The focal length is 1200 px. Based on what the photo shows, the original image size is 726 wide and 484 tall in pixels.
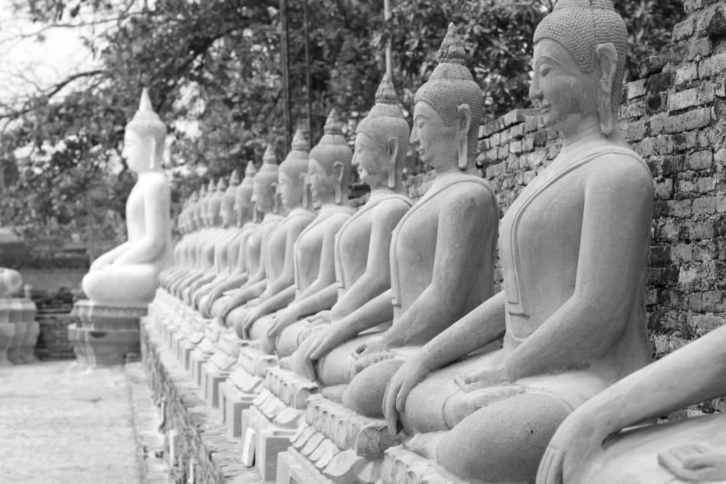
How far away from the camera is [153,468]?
8898 mm

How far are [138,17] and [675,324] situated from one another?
12089 millimetres

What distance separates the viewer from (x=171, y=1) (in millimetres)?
14844

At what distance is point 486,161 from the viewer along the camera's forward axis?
6547 mm

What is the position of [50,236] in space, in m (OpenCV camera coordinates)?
(-8.60, -0.16, 33.03)

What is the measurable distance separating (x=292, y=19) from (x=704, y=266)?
37.5 feet

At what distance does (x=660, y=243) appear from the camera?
454cm

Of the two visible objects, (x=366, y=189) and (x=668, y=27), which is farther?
(x=366, y=189)

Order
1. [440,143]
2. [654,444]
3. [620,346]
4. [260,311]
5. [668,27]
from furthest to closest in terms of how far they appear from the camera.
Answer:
[668,27] → [260,311] → [440,143] → [620,346] → [654,444]

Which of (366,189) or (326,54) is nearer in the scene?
(366,189)

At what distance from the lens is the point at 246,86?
15.3m

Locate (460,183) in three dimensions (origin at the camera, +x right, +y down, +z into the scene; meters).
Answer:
(0.34, -0.20, 4.13)

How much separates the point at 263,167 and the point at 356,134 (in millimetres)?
3798

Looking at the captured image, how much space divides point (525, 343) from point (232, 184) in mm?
8690

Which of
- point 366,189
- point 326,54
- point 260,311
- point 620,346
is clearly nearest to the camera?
point 620,346

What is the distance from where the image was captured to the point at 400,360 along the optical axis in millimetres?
4027

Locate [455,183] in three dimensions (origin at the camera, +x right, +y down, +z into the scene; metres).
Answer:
(0.32, -0.20, 4.15)

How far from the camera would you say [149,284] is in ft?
54.6

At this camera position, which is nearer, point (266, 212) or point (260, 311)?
point (260, 311)

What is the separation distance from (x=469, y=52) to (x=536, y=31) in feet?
19.4

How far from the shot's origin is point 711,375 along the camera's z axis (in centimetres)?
238

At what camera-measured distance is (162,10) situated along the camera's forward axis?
15023 mm

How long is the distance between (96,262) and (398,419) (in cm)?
1347
